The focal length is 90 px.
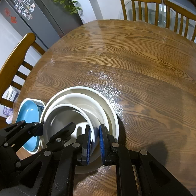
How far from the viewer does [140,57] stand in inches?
8.33

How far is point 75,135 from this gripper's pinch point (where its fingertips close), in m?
0.05

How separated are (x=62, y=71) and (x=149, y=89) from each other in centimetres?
24.1

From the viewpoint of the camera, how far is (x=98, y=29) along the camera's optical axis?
1.033 ft

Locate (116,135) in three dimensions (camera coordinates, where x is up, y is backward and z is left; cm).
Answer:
(-4.9, -11.5, -2.5)

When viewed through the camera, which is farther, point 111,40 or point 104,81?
point 111,40

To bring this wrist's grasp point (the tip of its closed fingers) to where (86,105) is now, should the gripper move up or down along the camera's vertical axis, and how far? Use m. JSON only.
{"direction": "up", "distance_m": 0.032}

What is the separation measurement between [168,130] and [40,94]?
1.136 ft

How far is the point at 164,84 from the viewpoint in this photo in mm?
171

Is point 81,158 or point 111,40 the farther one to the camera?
point 111,40

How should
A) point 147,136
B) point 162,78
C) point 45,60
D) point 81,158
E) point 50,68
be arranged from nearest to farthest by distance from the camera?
point 81,158 < point 147,136 < point 162,78 < point 50,68 < point 45,60

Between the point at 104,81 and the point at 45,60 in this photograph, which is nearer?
the point at 104,81

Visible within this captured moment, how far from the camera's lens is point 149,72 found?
0.19 m

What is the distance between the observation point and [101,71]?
0.22 meters

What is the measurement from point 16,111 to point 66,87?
10.42 inches

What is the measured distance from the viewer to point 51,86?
9.80 inches

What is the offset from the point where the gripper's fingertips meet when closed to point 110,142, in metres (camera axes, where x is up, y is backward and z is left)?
(0.001, 0.044, -0.016)

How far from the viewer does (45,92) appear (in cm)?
24.8

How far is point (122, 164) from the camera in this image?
0.174 feet

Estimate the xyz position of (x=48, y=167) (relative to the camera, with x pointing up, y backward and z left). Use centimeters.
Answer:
(-5.0, -4.7, 3.6)

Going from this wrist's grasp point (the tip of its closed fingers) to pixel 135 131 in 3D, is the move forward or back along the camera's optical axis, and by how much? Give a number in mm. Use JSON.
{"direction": "forward", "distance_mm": 27}

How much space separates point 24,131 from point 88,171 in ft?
0.36

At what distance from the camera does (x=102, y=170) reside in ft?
0.46

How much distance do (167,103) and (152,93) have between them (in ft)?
0.14

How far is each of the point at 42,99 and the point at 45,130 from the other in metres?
0.16

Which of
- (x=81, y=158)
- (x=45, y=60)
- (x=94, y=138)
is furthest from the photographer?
(x=45, y=60)

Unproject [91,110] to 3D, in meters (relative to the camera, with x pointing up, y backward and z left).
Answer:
(-0.019, -0.145, 0.010)
